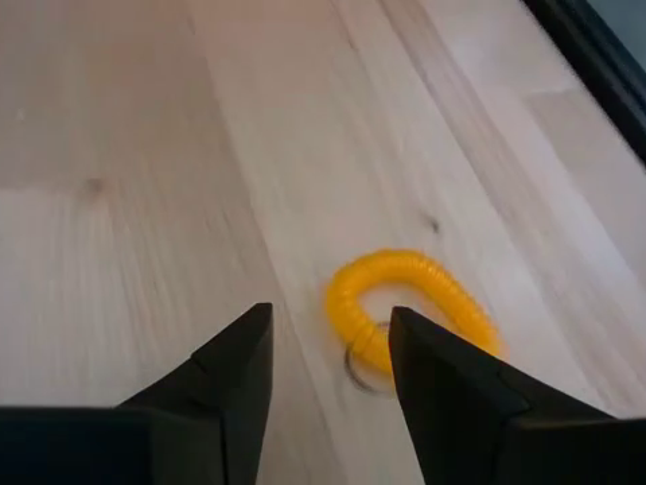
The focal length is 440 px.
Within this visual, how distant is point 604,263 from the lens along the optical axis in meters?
0.171

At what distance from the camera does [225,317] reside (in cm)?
12.6

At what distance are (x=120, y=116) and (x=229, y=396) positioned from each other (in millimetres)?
125

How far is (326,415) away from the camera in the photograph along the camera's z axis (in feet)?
0.397

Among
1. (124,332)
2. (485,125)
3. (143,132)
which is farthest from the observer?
(485,125)

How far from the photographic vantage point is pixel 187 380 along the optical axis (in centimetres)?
6.5

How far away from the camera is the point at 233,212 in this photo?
143mm

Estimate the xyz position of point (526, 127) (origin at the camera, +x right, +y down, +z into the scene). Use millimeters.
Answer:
(88, -50, 197)

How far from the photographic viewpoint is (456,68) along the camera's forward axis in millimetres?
205

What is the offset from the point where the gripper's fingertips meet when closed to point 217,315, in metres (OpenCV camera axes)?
(-0.032, 0.001, 0.016)

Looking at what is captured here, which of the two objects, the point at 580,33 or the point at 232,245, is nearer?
the point at 232,245

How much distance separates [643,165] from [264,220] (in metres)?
0.177

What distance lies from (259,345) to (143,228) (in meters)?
0.072

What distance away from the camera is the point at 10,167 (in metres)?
0.131

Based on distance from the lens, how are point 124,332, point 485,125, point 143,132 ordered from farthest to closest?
point 485,125 → point 143,132 → point 124,332

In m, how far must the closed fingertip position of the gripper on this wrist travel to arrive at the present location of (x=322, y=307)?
0.026

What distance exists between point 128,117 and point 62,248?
0.176 feet

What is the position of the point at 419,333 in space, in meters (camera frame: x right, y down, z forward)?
(0.019, 0.018, 0.090)

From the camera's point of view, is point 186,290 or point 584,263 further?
point 584,263

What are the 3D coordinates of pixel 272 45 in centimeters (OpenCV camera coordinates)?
(-2.2, -8.3, 18.4)

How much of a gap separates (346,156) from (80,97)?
0.099m

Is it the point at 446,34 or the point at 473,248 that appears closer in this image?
the point at 473,248

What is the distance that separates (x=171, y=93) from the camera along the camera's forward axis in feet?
0.523

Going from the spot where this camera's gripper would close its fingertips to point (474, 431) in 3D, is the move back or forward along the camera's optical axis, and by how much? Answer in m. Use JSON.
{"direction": "back", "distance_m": 0.041}

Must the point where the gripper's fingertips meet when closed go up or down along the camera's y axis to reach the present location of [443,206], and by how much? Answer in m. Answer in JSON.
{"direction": "up", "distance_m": 0.034}

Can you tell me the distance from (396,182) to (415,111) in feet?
0.130

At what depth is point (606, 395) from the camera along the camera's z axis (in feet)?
0.477
